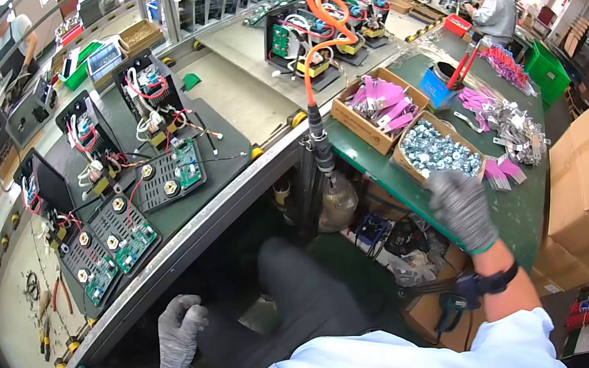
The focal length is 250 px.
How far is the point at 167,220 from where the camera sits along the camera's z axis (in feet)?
1.469

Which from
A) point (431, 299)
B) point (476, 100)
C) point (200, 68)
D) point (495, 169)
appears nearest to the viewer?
point (495, 169)

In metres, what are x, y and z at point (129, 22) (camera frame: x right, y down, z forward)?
(-1.076, -0.943, 1.006)

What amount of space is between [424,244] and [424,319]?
355 millimetres

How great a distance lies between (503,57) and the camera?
2.507ft

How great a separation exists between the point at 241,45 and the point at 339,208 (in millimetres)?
672

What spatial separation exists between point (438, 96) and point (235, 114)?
572 millimetres

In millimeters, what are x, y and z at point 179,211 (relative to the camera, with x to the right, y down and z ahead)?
(-234, 58, 456)

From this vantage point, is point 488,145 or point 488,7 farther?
point 488,7

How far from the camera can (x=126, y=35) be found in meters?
0.707

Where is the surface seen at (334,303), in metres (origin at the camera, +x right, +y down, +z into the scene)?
(0.080, 0.268, 0.497)

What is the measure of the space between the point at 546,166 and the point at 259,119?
102.9 cm

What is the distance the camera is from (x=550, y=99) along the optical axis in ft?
4.018

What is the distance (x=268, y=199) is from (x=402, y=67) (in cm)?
98.8

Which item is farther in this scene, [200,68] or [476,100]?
[200,68]

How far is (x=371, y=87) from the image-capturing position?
0.539 meters

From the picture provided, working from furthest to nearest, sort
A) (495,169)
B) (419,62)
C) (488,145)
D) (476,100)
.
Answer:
(419,62) → (476,100) → (488,145) → (495,169)

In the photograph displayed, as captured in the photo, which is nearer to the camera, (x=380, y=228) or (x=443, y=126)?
(x=443, y=126)

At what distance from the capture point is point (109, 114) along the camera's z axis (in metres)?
0.573

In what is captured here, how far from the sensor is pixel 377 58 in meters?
0.699

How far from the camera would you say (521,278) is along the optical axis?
0.237m

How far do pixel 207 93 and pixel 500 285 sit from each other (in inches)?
35.52

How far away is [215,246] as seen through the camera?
46.19 inches
